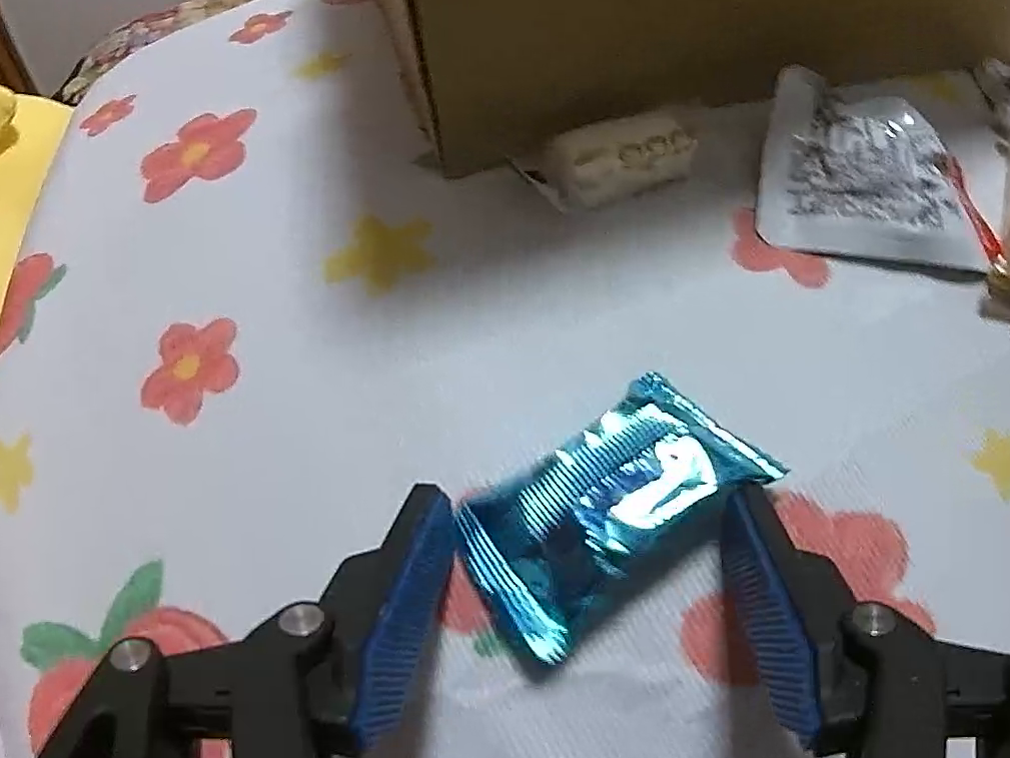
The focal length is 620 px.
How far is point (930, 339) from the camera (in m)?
0.152
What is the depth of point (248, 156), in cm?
19.7
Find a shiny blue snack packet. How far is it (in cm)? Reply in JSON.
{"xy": [555, 541], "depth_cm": 11.3}
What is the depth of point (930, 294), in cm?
16.1
